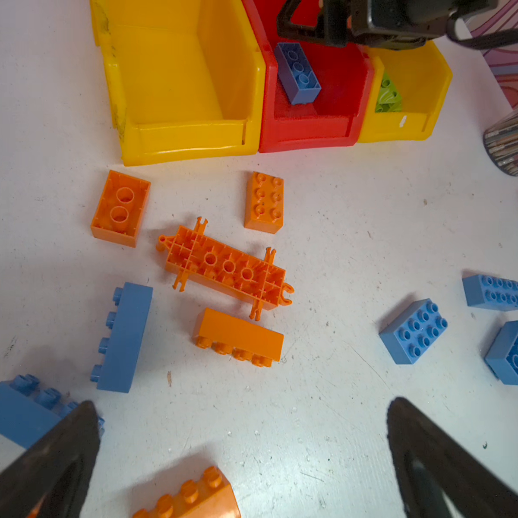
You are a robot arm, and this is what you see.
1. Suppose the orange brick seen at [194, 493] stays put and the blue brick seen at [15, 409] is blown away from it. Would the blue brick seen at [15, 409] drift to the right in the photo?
no
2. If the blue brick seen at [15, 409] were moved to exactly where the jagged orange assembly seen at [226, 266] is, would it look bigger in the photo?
no
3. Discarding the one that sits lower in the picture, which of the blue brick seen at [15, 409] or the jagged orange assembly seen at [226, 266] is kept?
the jagged orange assembly
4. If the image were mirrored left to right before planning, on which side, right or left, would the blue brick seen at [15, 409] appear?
right
